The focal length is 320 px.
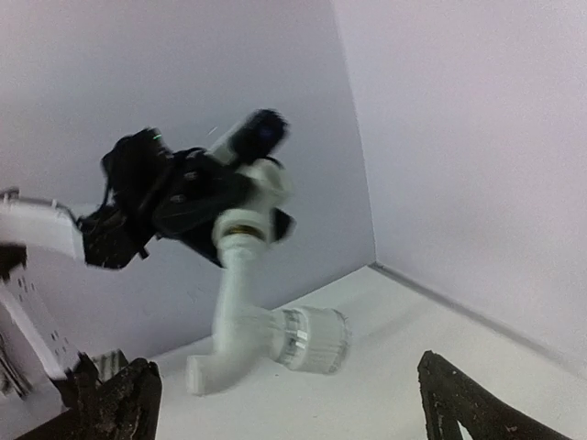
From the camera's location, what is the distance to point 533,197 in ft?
1.374

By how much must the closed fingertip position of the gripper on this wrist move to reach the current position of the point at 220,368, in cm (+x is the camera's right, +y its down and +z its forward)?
(-3.2, 1.6, 3.6)

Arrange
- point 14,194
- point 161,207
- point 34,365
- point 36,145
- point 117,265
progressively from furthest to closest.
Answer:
point 34,365 > point 36,145 > point 14,194 > point 117,265 > point 161,207

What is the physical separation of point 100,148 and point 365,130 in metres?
0.624

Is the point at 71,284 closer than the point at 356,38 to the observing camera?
Yes

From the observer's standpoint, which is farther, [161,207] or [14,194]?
[14,194]

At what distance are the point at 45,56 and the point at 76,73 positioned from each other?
0.285ft

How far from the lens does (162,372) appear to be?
0.618 meters

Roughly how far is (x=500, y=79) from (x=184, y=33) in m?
0.613

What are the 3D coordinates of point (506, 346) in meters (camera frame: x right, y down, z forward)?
(0.408, 0.233, 0.457)

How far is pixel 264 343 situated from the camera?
0.471 ft

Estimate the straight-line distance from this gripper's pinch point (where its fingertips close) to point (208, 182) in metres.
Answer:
0.176

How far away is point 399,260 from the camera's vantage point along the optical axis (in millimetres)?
819

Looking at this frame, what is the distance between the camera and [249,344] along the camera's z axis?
0.139m

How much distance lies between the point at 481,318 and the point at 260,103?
2.198 ft

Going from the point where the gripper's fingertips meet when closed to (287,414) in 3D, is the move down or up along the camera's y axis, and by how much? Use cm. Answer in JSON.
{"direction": "down", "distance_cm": 27.6}

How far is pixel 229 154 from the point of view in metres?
0.284

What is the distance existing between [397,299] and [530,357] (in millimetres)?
340

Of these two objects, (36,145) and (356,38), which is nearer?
(36,145)

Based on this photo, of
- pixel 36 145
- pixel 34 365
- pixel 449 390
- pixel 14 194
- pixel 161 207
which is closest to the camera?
pixel 449 390

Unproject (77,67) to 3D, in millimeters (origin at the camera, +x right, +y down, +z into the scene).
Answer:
(-422, -309, 489)

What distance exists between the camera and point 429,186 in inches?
25.13

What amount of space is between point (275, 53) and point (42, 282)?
2.438 ft

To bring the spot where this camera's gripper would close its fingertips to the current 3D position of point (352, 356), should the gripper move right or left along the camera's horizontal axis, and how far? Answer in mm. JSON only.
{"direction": "right", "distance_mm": 124}

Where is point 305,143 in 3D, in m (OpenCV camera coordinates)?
(0.046, -0.185, 0.745)

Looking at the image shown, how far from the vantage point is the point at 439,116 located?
0.550m

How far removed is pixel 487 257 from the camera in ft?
1.780
